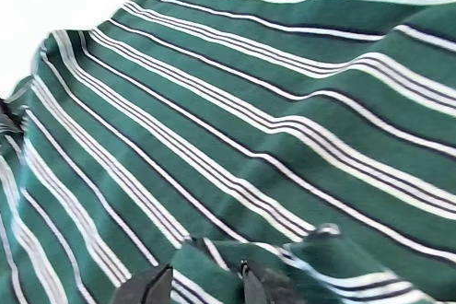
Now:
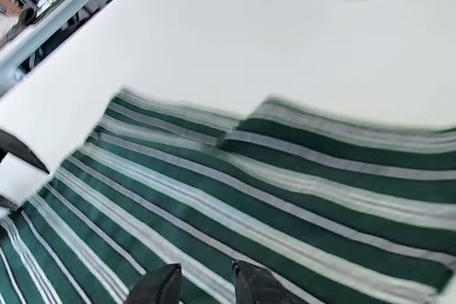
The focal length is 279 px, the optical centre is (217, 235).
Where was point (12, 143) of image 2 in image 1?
moved
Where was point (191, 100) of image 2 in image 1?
out of view
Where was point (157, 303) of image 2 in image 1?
on the gripper
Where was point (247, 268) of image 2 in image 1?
on the gripper
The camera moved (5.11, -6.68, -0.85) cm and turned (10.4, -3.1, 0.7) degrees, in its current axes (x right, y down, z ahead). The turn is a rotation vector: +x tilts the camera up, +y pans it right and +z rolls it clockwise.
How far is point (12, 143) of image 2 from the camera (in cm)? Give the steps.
Match in image 1: it moved, so can't triangulate
Depth ≈ 24.5 cm
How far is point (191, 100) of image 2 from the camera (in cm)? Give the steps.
Match in image 1: out of view, so can't triangulate
Depth ≈ 28.0 cm
